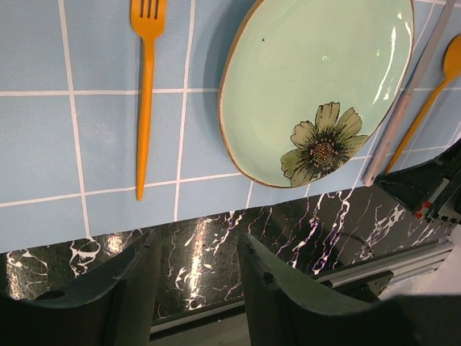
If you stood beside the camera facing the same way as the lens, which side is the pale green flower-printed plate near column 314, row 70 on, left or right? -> right
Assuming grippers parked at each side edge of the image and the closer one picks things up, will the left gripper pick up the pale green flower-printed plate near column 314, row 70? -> no
